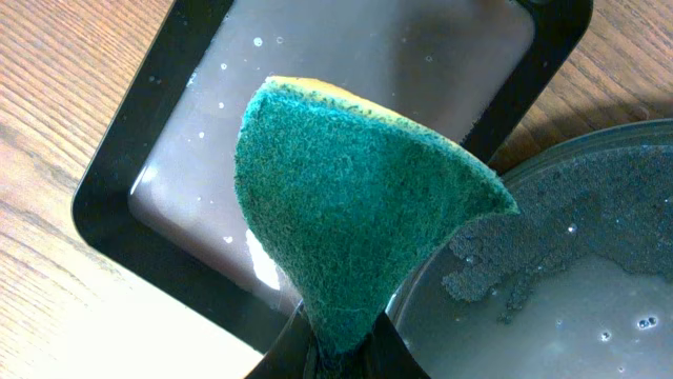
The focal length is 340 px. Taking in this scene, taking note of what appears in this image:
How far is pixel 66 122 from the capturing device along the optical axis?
0.769ft

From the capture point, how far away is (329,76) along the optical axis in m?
0.220

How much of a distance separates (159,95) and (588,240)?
29.2 centimetres

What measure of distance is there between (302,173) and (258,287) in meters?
0.201

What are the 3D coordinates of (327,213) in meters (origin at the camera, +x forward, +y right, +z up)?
(0.066, -0.002, -0.004)

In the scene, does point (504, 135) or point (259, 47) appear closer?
point (504, 135)

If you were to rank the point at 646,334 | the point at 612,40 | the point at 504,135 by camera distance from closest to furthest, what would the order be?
the point at 504,135
the point at 612,40
the point at 646,334

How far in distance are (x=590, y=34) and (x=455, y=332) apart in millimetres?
214

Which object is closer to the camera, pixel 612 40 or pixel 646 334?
pixel 612 40

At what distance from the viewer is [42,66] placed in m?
0.229

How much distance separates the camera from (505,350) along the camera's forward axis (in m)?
0.243

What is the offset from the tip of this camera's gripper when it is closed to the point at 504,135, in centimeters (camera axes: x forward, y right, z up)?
(9.2, 9.2, 6.4)

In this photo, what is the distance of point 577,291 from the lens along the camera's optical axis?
0.764 ft

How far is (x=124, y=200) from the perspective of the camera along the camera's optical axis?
0.232 m

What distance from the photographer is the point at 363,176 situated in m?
0.064

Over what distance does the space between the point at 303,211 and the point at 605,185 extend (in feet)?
0.775

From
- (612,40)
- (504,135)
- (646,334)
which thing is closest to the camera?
(504,135)

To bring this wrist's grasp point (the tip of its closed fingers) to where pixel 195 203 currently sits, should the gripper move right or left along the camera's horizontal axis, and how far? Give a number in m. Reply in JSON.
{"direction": "left", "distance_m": 0.099}

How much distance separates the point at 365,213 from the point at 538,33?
0.209 meters

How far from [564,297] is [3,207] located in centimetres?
40.6

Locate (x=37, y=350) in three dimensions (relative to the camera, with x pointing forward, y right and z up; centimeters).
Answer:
(26.5, -23.6, -12.5)

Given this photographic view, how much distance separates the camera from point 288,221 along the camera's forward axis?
68 mm

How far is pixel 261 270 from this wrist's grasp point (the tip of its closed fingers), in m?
0.159

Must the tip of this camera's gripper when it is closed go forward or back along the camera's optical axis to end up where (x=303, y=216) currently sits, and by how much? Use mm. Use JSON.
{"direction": "back", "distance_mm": 28}

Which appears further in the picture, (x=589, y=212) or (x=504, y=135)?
(x=589, y=212)

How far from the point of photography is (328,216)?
0.066 metres

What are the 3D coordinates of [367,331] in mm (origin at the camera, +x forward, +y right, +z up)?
(70, 6, -29)
